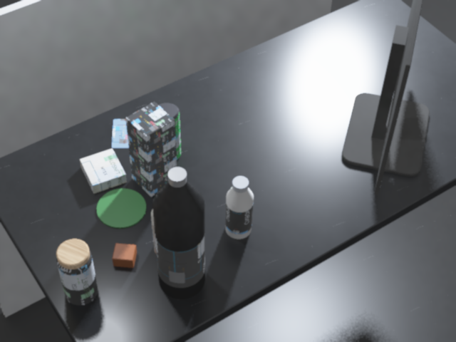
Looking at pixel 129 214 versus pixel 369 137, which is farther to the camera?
pixel 369 137

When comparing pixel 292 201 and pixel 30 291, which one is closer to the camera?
pixel 292 201

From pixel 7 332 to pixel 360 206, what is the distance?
1301mm

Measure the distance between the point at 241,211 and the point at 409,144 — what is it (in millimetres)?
450

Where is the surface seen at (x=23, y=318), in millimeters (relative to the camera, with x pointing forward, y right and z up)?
(2521, -626, -452)

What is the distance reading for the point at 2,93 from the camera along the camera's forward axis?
192.4 centimetres

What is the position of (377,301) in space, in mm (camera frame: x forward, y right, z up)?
(2583, 470, -410)

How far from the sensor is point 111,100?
7.058ft

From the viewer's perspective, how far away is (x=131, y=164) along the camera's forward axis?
168.7 cm

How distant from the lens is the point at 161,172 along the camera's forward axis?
65.49 inches

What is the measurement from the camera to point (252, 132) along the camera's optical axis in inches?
71.48

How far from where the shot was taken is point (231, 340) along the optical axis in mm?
2487

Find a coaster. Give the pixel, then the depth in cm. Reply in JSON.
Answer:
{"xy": [121, 208], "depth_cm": 166.8}

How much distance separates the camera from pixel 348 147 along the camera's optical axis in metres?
1.779

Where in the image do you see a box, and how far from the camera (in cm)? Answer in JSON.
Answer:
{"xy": [151, 147], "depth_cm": 158.5}

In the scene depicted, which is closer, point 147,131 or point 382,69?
point 147,131

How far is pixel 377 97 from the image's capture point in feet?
6.161

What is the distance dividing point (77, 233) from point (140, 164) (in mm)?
183

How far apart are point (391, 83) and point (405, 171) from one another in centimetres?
19.5
